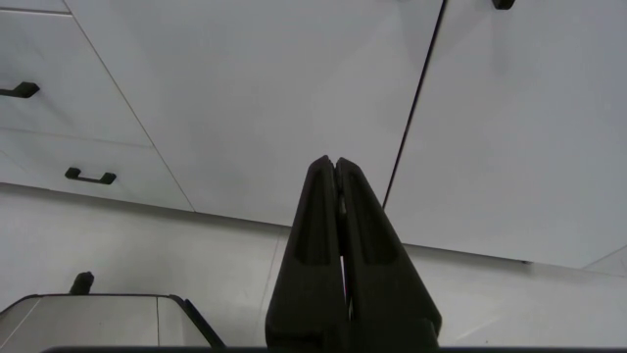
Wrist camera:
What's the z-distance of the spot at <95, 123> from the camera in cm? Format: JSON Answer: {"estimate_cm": 51.6}
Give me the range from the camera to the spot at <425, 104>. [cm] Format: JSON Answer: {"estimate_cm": 37.7}
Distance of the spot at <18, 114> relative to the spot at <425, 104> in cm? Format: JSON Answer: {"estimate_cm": 64.9}
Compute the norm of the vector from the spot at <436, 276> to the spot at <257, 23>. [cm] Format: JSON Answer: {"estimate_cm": 63.2}
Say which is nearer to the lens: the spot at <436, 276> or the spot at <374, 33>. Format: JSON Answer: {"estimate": "spot at <374, 33>"}
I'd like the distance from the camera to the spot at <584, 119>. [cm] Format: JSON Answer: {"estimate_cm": 35.8}
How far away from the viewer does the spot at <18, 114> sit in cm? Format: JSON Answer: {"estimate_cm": 53.5}
